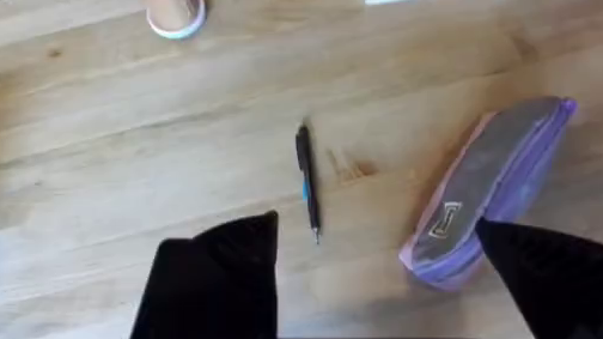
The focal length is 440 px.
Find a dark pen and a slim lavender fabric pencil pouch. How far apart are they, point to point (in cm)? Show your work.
Dark pen: pixel (303, 134), depth ≈ 50.7 cm
Slim lavender fabric pencil pouch: pixel (489, 187), depth ≈ 39.3 cm
Offset in the image plane ≈ 17.3 cm
Depth offset = 50.7 − 39.3 = 11.4 cm
Total distance = √(offset in the image plane² + depth offset²) = √(17.3² + 11.4²) = 20.7 cm
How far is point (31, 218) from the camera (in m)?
0.531
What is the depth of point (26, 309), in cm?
50.6
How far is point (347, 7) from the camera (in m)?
0.551
